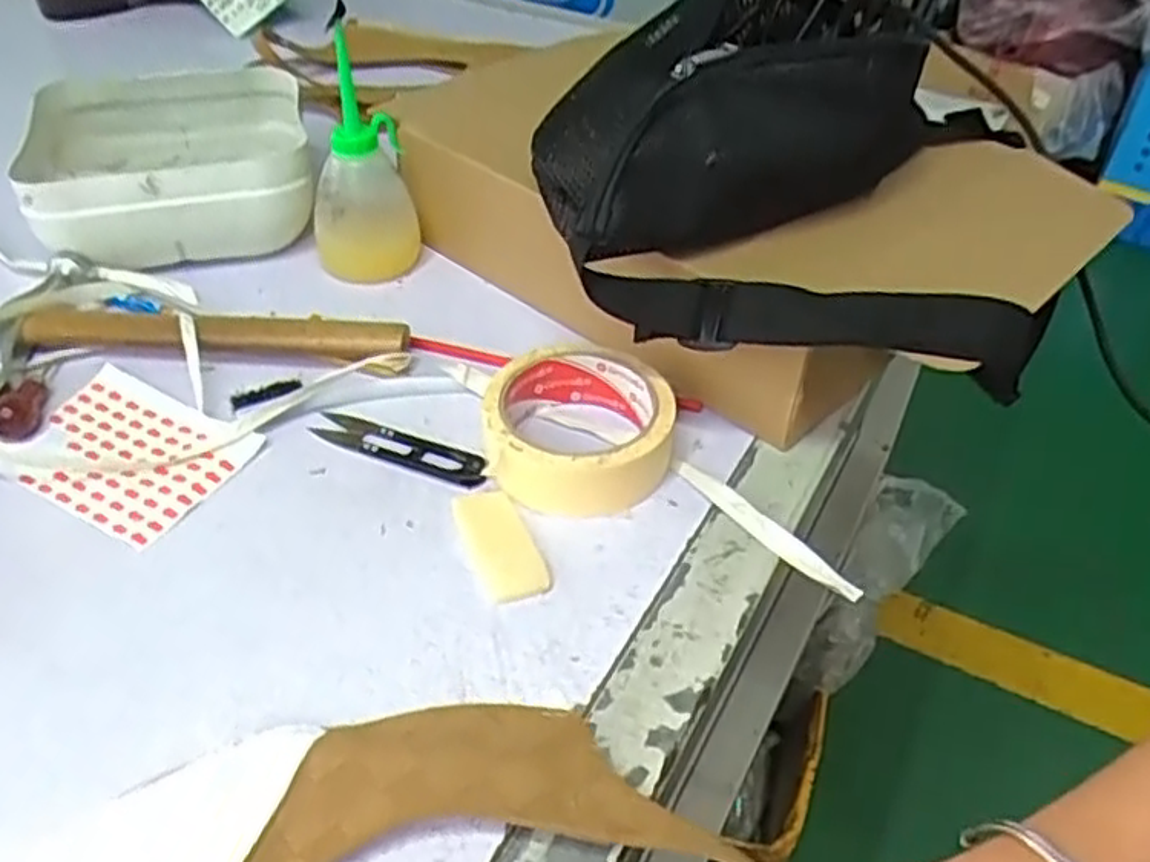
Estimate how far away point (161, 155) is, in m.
0.608
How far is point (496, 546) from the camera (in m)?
0.443
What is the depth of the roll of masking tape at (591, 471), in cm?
48.0
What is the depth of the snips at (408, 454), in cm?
48.7
